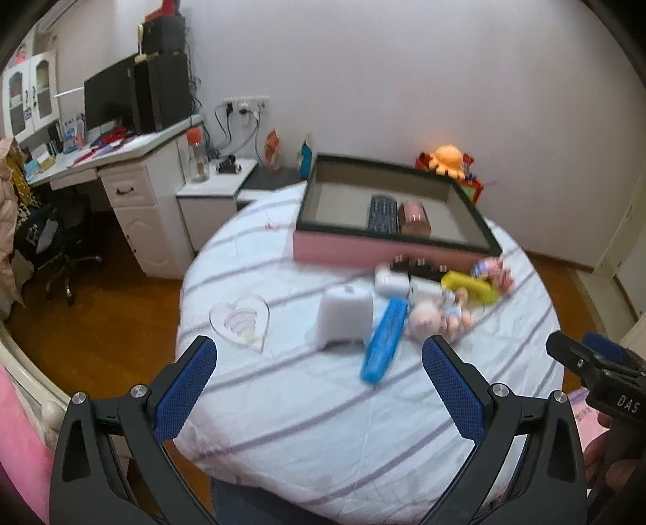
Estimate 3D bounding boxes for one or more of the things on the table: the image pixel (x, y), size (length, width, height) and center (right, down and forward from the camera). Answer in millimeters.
1. small doll figurine: [457, 318]; [69, 35, 34]; [149, 58, 243] mm

